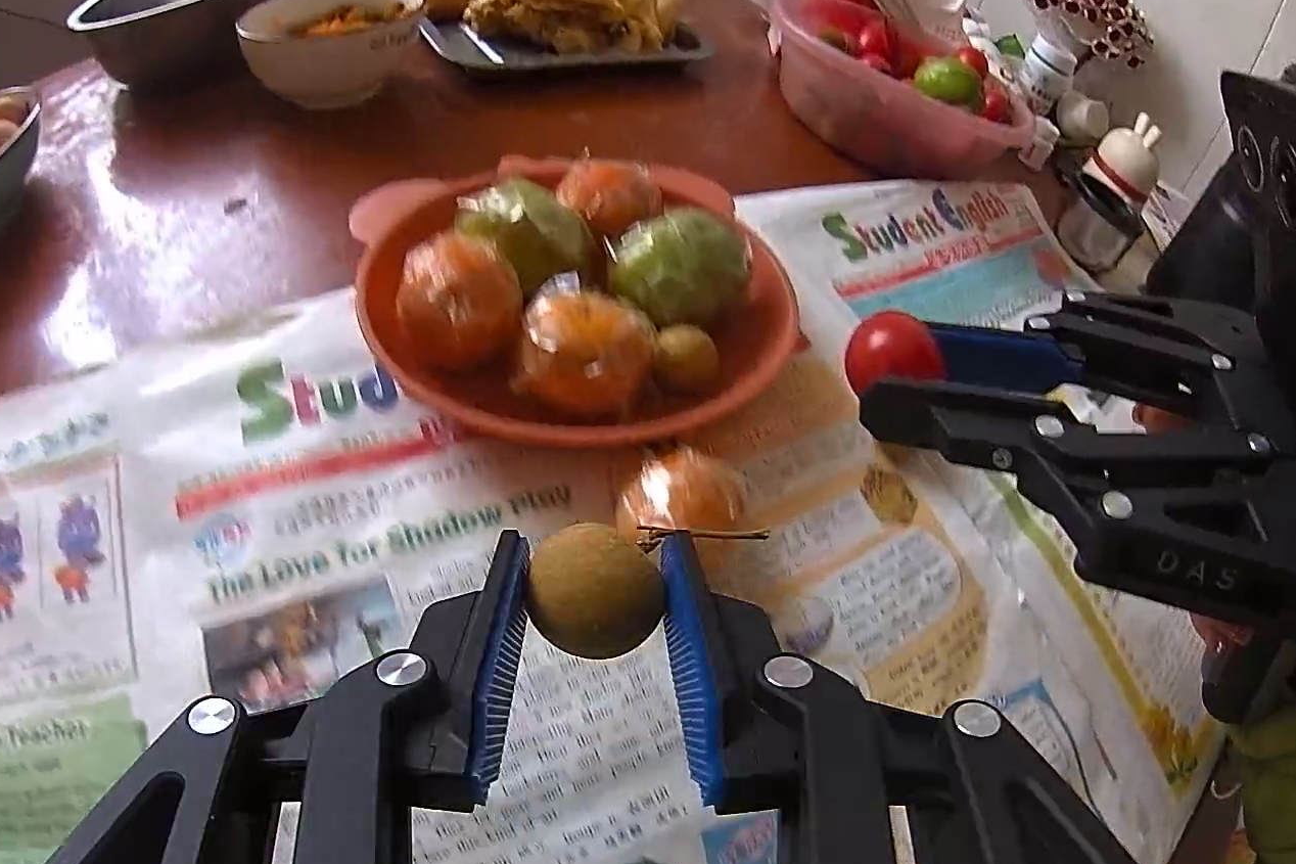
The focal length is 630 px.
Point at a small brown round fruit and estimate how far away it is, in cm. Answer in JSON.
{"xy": [594, 587], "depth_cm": 10.5}
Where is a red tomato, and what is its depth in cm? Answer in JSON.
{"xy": [889, 343], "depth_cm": 14.8}
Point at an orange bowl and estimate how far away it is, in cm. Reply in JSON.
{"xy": [389, 218], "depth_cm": 22.1}
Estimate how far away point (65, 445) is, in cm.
16.5
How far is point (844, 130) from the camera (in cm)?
35.0
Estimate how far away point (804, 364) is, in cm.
24.2
